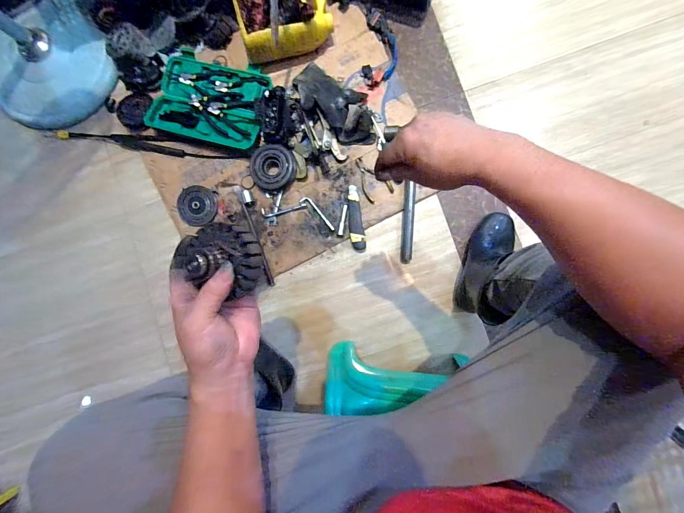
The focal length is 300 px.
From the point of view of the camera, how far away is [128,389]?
2.994 feet

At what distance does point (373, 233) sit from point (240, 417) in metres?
0.548

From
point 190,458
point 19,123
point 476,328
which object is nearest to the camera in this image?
point 190,458

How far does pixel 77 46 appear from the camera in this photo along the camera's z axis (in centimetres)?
83.2

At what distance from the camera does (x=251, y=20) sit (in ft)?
2.366

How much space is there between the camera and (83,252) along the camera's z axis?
903mm

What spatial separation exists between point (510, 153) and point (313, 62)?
2.367 feet

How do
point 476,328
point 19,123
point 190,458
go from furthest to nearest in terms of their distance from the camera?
point 19,123 → point 476,328 → point 190,458

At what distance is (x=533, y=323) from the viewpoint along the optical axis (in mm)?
336

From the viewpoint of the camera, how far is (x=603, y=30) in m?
0.811

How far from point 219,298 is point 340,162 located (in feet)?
1.916

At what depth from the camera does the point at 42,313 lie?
928mm

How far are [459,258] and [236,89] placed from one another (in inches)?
28.80

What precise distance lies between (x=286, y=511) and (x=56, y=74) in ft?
3.977

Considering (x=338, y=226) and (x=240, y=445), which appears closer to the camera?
(x=240, y=445)

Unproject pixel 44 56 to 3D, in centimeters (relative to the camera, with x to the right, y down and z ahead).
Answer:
(-83.5, -56.2, 84.1)

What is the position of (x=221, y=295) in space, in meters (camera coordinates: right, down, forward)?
(-0.111, 0.036, 0.277)

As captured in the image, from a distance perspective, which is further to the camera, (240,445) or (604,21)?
(604,21)

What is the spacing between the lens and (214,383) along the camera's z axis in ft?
0.912

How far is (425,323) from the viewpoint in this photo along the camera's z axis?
76.7cm

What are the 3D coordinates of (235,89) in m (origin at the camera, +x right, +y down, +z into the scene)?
(-0.284, -0.445, 0.801)

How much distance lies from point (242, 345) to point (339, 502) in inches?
9.01
